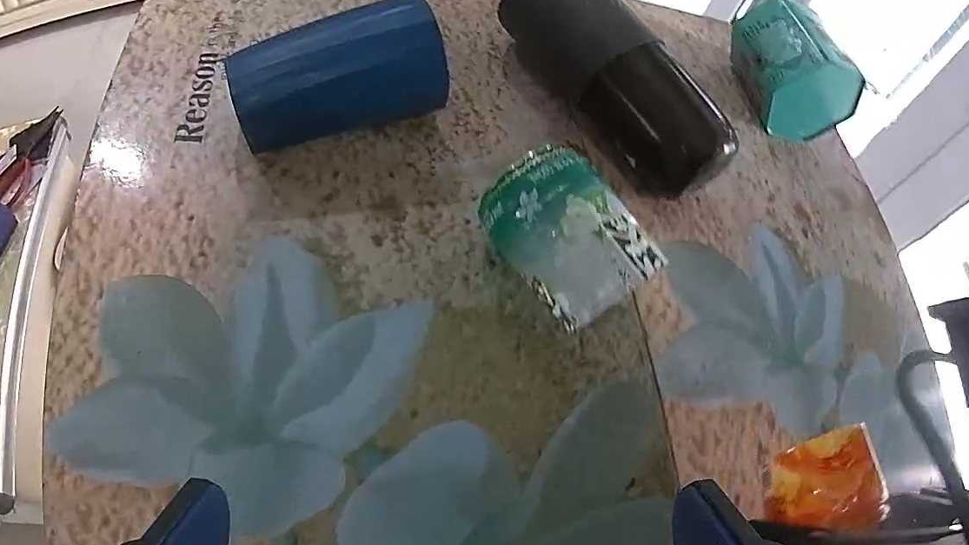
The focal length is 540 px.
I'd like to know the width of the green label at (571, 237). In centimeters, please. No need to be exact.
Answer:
8 cm
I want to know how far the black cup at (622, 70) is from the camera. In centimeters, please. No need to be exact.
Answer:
28 cm
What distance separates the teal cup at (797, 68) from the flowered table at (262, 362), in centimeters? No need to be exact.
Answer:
42 cm
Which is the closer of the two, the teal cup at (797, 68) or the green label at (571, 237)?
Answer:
The green label
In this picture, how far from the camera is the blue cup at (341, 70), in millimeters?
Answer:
248 mm
